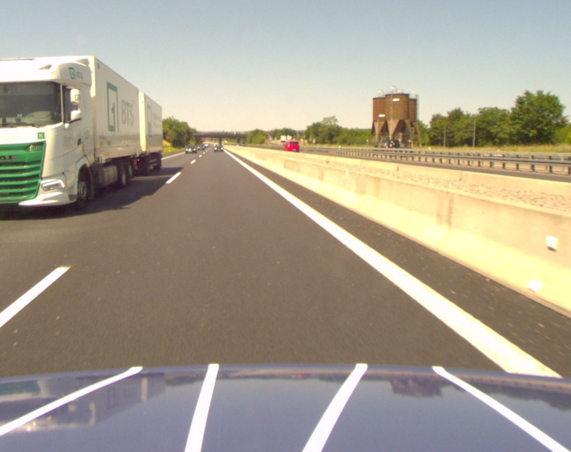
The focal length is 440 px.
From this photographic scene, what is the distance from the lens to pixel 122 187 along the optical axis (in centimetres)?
1462

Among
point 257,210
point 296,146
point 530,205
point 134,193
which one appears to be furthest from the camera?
point 296,146

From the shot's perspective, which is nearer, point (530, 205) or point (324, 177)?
point (530, 205)

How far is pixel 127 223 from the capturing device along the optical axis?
29.6 ft

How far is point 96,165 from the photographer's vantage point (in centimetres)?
1141

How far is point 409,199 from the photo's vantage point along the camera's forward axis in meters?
7.34

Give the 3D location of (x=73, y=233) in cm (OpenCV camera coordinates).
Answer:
(-410, 18, 802)

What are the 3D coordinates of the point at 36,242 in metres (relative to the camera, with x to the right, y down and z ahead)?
(-4.41, 0.33, 7.28)

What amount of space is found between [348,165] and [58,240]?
44.2 feet

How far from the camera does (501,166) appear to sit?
3601 cm

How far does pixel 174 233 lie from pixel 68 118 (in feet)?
14.8

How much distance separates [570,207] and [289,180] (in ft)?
35.1

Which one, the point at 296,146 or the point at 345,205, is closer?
the point at 345,205

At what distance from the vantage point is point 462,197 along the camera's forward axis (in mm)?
8623

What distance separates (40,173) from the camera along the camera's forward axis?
8530mm

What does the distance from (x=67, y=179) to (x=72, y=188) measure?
280 mm

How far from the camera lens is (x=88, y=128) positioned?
10336 millimetres

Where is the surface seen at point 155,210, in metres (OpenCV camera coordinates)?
(-3.34, -0.37, 10.72)

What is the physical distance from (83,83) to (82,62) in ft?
3.94

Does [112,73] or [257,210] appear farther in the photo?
[112,73]

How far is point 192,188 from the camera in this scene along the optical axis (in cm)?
1554

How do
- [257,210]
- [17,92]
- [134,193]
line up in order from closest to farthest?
[17,92] < [257,210] < [134,193]

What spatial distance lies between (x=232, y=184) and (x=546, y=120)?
83854 millimetres
